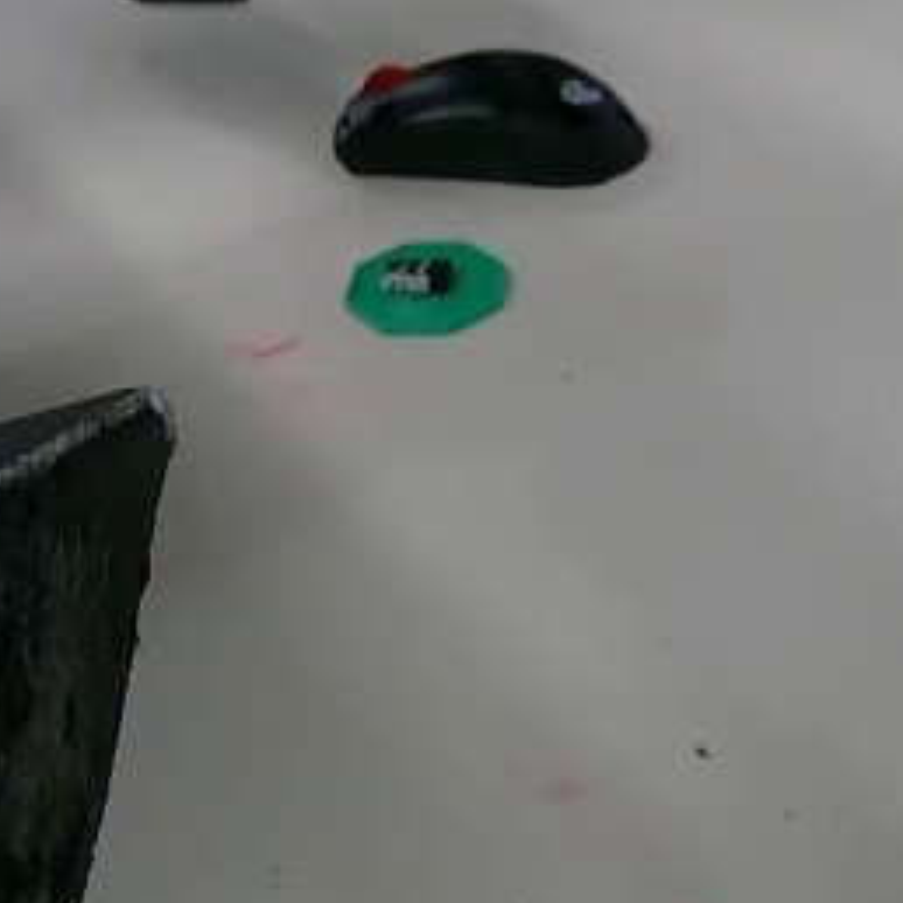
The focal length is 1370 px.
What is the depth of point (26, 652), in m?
0.07
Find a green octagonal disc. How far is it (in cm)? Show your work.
Location: (421, 288)
Edges: (348, 288), (509, 288)
Apparent span = 509 − 348 = 161 px
Real span ≈ 4.7 cm
Distance from the camera = focal length × real span / apparent span = 1370 × 4.7 / 161 = 40.0 cm
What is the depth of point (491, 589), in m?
0.29
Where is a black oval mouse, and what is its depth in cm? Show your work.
Location: (523, 120)
Edges: (345, 108), (639, 126)
Apparent span = √((639 − 345)² + (126 − 108)²) = 295 px
Real span ≈ 9.9 cm
Distance from the camera = focal length × real span / apparent span = 1370 × 9.9 / 295 = 46.0 cm
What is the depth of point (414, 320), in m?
0.38
